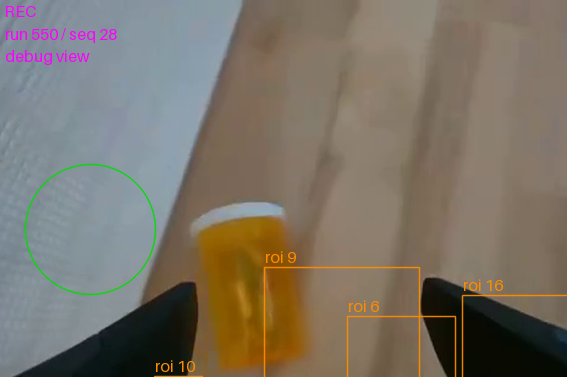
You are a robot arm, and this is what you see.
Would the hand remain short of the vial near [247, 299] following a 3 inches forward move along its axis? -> no
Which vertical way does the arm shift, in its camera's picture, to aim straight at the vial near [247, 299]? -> down
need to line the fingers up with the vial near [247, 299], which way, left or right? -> left
